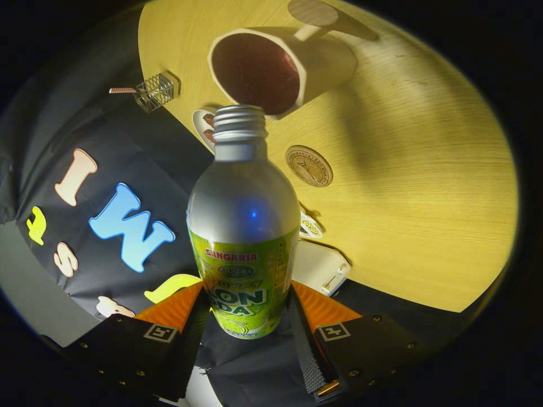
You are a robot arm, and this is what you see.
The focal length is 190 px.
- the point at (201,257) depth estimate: 9.0 cm
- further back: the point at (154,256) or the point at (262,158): the point at (154,256)
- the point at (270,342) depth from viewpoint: 77.8 cm
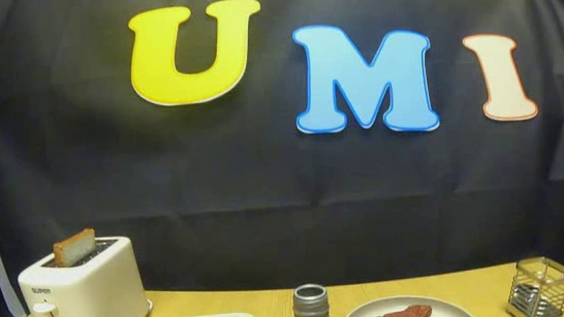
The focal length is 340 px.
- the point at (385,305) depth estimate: 46.8 cm
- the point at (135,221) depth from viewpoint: 70.0 cm
